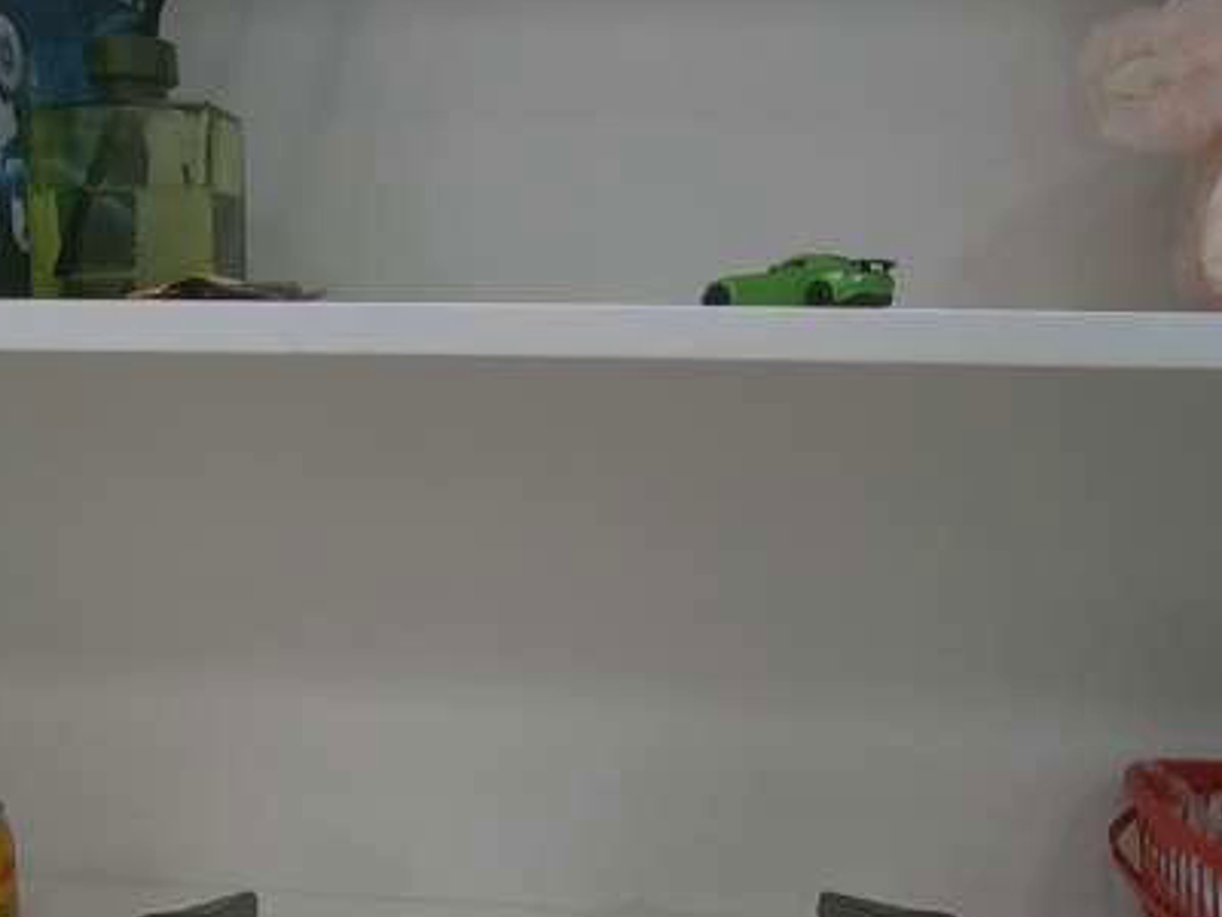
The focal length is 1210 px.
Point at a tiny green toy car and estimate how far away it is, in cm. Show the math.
Position in the image: (804, 282)
Edges: (713, 281), (896, 281)
Size in pixels = 896 − 713 = 183 px
Physical size ≈ 7.6 cm
Distance = focal length × physical size / size in pixels = 1210 × 7.6 / 183 = 50.3 cm
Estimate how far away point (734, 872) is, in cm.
71.8
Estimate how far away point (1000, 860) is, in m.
0.699
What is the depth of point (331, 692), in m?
0.717
